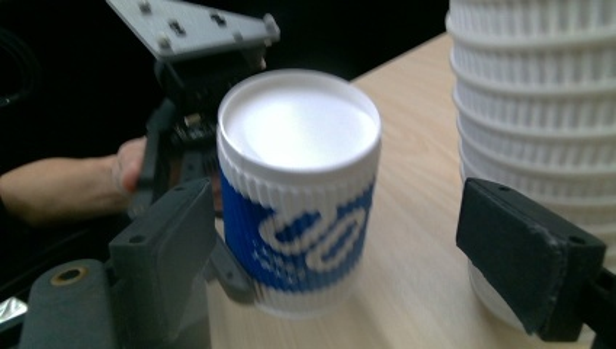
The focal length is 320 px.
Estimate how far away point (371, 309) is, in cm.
21.8
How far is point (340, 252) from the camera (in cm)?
11.8
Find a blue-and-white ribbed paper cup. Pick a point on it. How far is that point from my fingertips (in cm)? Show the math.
Where the fingertips would meet: at (332, 192), depth ≈ 11.2 cm
Blue-and-white ribbed paper cup: at (300, 119), depth ≈ 11.0 cm
Ahead = object depth - fingertip depth = 11.0 - 11.2 = -0.2 cm
Right of the fingertips ≈ -1.1 cm
Down from the fingertips ≈ -2.5 cm
Distance = √(ahead² + right² + down²) = √((-0.2)² + (-1.1)² + (-2.5)²) = 2.7 cm
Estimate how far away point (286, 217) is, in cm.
10.2
